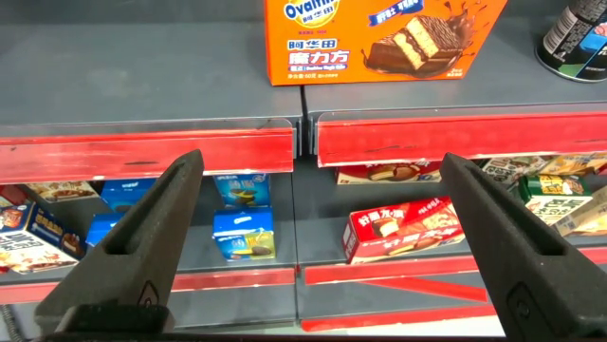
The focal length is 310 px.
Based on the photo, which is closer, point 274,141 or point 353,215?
point 274,141

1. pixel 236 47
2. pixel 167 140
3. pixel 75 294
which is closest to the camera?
pixel 75 294

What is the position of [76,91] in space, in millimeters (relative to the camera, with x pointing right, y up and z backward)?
(-200, 70, -275)

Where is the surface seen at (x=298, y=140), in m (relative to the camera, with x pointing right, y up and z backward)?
(-0.002, 0.028, -0.288)

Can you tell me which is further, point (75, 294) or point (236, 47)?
point (236, 47)

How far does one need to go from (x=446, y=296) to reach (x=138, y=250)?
1.05 metres

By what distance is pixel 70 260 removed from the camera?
1.797 ft

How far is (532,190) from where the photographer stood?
51.8 centimetres

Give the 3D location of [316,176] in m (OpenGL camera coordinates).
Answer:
(0.036, -0.013, -0.705)

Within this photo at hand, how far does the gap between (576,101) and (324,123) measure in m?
0.23

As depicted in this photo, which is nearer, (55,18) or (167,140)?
(167,140)

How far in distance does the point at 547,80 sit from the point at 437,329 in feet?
3.00

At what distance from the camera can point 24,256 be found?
0.51 m

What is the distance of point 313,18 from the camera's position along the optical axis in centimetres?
23.3

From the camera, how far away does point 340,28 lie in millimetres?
241

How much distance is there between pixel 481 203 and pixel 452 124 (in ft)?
0.62

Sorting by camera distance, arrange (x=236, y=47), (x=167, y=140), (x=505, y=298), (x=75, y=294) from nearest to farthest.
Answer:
(x=75, y=294) < (x=505, y=298) < (x=167, y=140) < (x=236, y=47)

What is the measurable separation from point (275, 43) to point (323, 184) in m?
0.47

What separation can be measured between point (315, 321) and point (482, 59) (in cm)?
81.6

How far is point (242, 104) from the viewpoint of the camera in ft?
0.92

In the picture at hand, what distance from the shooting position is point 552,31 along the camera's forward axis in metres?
0.28

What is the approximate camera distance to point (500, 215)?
88mm

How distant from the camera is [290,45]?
25.1 centimetres
